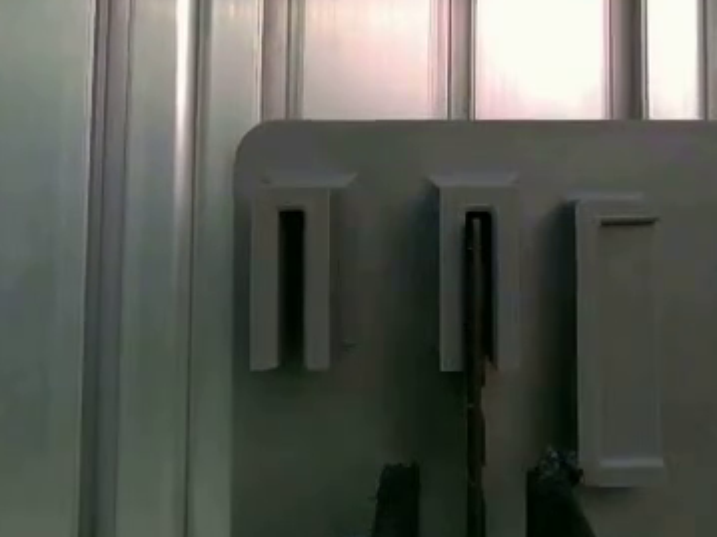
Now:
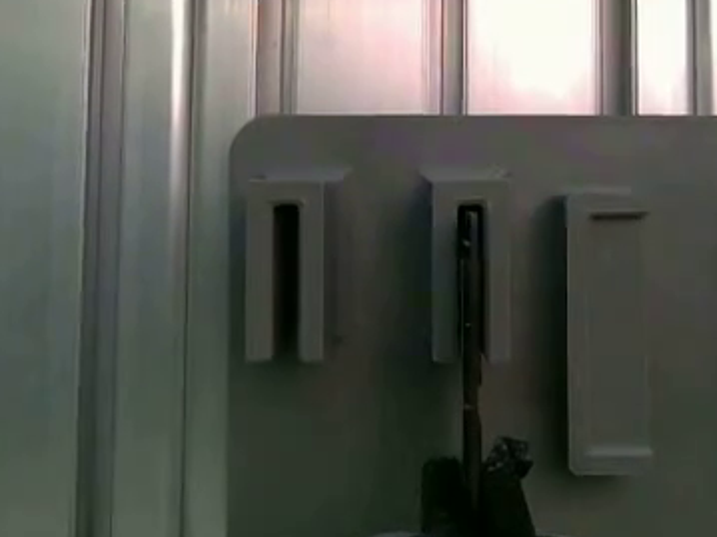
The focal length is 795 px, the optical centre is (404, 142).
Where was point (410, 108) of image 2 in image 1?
[417, 113]
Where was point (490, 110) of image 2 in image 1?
[498, 115]
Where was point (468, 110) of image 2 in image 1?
[476, 115]
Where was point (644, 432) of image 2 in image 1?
[655, 443]
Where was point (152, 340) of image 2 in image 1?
[156, 348]
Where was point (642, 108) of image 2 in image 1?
[652, 113]
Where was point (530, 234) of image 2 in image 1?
[539, 241]
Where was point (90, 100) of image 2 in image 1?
[94, 106]
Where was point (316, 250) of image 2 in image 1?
[322, 258]
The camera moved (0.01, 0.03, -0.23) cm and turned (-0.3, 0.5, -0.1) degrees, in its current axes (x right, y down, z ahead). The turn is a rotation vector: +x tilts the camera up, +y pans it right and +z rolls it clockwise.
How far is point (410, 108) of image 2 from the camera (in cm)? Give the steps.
Same point in image 1: (417, 113)
Lens distortion: small
Without the rotation = (417, 113) rotated by (0.3, -0.5, 0.1) degrees = (410, 109)
Parallax in y = 109 - 108 = 1 px, too small to triangulate
Depth ≈ 18.4 cm
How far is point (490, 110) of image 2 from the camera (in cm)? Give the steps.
Same point in image 1: (498, 115)
Lens distortion: small
Without the rotation = (498, 115) rotated by (0.3, -0.5, 0.1) degrees = (491, 111)
Parallax in x = 491 - 490 = 1 px, too small to triangulate
Depth ≈ 18.4 cm
